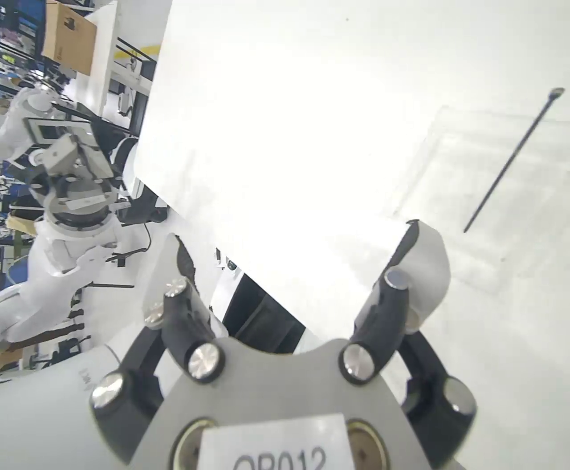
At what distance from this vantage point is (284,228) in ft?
0.914

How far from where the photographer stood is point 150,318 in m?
0.078

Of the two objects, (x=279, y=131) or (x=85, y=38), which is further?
(x=85, y=38)

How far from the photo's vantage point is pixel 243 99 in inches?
13.42

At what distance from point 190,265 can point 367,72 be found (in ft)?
0.872

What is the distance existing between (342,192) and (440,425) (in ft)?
0.661

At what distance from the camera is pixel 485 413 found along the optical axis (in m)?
0.158

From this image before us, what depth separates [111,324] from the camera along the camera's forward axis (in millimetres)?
2743

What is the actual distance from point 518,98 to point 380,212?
0.430 ft

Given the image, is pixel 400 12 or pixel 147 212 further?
pixel 147 212

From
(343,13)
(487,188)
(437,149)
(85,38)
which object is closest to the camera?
(487,188)

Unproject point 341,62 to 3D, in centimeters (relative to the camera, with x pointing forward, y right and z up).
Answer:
(24.2, 6.5, 19.7)

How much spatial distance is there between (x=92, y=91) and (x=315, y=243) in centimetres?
191.7

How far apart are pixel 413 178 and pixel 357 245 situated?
8.5 cm

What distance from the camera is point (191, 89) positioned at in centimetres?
44.2

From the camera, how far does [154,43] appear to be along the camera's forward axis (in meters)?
1.945

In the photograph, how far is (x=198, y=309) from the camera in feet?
0.260

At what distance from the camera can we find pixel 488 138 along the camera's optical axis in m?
0.166

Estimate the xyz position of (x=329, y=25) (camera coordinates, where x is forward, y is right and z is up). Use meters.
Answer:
(0.252, 0.052, 0.253)

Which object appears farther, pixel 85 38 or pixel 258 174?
pixel 85 38

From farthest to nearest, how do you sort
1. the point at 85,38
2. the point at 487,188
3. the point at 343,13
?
the point at 85,38 > the point at 343,13 > the point at 487,188

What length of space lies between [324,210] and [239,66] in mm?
310

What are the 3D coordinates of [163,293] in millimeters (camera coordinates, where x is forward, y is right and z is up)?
(84, -53, -28)
